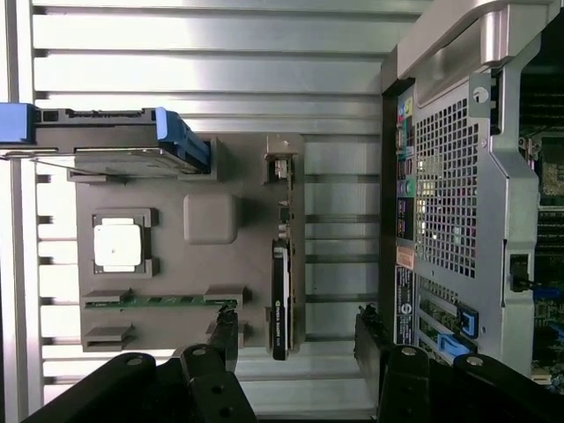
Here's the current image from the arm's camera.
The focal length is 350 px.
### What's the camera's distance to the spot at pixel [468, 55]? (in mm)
209 mm

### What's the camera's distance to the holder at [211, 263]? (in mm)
336 mm

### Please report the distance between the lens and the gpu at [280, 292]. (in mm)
263 mm

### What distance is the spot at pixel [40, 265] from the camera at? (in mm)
341 mm

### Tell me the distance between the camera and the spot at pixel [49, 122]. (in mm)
181 mm

